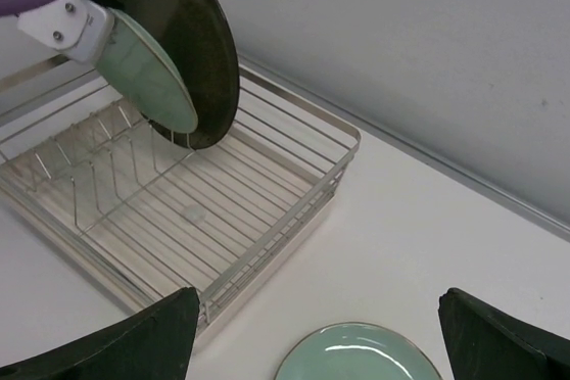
which side of the image does the brown plate at pixel <183, 18> need to move toward to line up with the gripper? right
moving the gripper 30 cm forward: do the fingertips end up short of the brown plate at pixel <183, 18>? Reply YES or NO. YES
